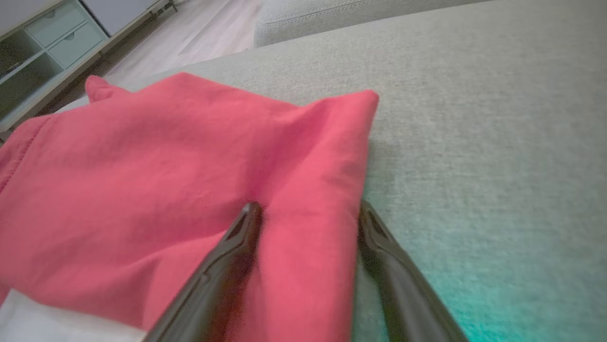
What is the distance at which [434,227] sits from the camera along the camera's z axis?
8.3cm

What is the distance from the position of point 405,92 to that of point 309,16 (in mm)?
373

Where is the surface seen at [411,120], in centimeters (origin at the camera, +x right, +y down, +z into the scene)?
(5.2, -3.4, 11.3)

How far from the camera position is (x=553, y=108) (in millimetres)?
95

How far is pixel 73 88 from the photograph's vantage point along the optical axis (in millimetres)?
1690

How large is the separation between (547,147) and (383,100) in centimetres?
7.2

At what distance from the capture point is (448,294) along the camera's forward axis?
0.071 m

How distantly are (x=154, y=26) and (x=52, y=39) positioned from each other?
108.9 cm

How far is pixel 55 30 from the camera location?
1.424 metres

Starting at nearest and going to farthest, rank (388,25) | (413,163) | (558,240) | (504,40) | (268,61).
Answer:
(558,240)
(413,163)
(504,40)
(388,25)
(268,61)

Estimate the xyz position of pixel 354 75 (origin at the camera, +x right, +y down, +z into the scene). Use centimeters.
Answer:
(3.3, -7.4, 15.1)

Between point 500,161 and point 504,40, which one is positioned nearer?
point 500,161

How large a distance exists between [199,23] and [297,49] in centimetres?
215.7

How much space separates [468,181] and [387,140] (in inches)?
1.48

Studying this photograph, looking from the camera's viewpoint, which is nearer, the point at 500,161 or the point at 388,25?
the point at 500,161

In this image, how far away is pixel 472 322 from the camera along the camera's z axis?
66mm

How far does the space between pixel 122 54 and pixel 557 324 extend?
284.1 cm

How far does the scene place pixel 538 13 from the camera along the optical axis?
0.469 ft

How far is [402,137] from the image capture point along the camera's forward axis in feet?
0.356

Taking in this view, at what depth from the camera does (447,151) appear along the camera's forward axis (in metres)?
0.098

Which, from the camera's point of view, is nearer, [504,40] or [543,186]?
[543,186]

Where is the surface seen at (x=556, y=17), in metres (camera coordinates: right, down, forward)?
(0.160, -0.109, 0.135)

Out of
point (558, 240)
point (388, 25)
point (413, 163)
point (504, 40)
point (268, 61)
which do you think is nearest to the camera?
point (558, 240)
